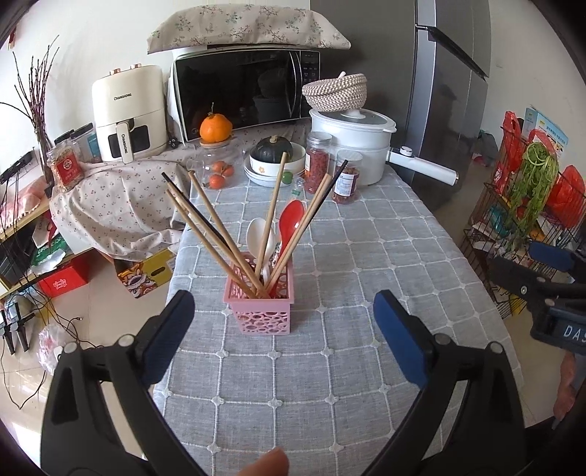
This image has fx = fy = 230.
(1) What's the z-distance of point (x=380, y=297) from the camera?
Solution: 10 centimeters.
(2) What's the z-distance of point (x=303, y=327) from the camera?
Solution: 30 centimeters.
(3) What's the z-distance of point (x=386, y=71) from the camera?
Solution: 54 centimeters.
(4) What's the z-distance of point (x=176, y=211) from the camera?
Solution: 63 centimeters.
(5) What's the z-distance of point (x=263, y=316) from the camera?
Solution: 25 centimeters.
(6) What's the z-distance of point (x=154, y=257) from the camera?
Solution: 64 centimeters.
